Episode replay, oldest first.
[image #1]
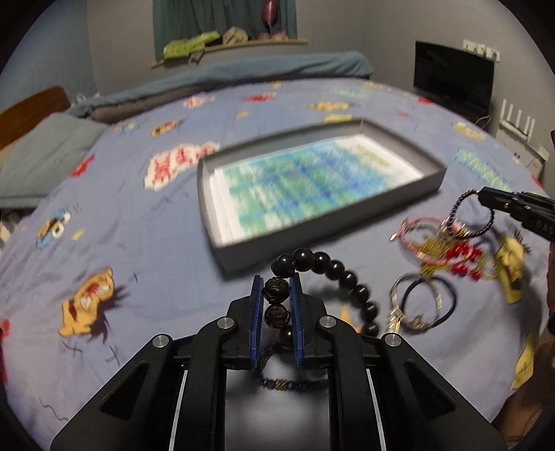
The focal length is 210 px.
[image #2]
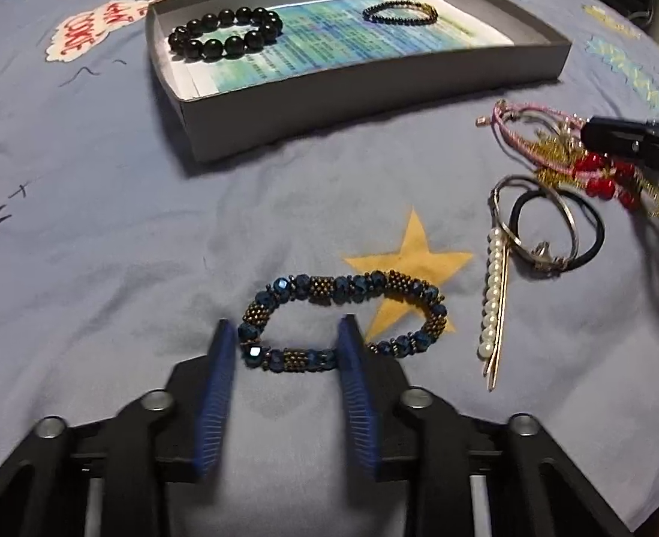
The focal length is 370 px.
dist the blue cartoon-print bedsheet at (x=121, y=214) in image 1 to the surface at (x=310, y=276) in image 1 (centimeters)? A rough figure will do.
28 cm
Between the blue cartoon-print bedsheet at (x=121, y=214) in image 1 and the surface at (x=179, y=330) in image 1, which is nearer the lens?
The surface at (x=179, y=330) in image 1
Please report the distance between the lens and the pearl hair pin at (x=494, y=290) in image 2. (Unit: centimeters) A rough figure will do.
14 cm
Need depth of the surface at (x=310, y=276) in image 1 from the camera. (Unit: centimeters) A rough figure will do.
17 cm
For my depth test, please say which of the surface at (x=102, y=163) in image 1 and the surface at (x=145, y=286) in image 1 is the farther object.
The surface at (x=102, y=163) in image 1
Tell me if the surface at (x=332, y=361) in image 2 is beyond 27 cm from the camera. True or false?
False
